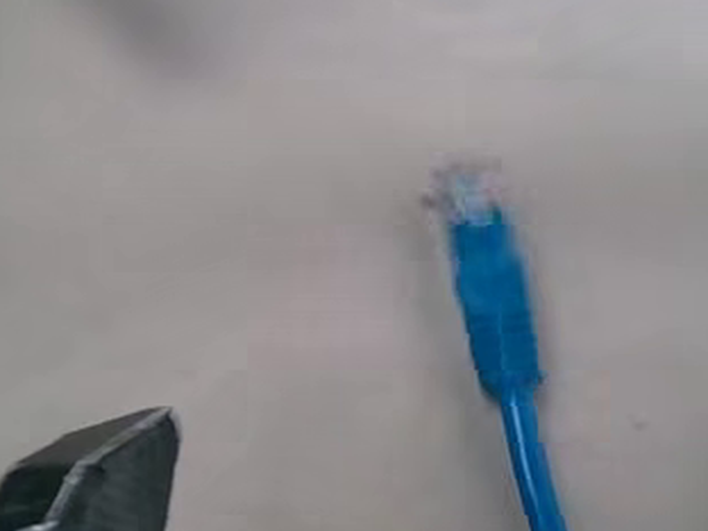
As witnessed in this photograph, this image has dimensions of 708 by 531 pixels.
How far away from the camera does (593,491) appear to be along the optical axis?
130 millimetres

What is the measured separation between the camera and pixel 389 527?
0.12 meters

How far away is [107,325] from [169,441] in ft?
0.18

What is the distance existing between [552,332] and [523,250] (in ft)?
0.06

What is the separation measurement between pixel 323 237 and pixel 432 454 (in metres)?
0.04

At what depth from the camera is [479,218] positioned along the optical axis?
0.516 feet

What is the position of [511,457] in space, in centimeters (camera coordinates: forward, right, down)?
(13.4, 2.4, 2.9)

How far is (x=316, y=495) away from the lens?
12.7 cm

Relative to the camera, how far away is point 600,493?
0.13 meters

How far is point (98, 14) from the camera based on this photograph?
18.8cm

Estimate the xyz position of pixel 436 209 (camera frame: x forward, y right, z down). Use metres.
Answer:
(0.163, 0.015, -0.010)

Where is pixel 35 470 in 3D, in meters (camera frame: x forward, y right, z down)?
(0.074, -0.026, 0.017)

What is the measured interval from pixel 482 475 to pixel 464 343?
0.077 ft

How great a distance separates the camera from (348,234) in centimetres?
15.9

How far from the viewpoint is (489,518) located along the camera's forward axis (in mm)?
127

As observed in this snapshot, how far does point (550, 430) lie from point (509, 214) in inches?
1.71

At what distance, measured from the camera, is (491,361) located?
0.14 metres
